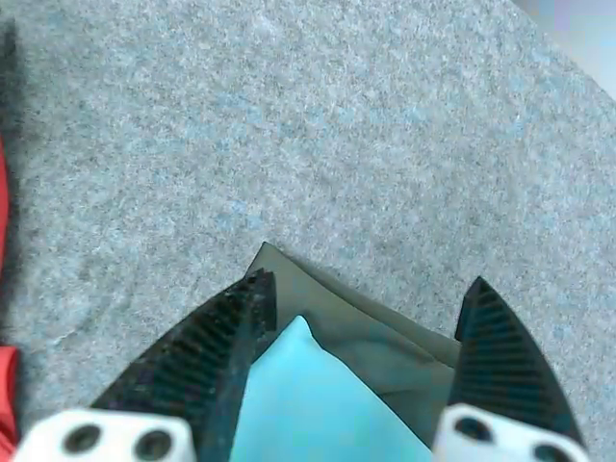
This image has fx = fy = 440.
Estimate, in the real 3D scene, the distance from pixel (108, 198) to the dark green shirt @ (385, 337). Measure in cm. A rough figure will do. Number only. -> 16
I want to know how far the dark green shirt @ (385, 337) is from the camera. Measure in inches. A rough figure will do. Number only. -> 10
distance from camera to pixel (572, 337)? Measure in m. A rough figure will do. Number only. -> 0.31
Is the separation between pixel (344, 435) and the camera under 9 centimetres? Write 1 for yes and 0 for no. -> 0
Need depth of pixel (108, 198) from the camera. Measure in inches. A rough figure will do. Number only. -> 9
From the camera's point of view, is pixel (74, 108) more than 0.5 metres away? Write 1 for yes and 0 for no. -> 0
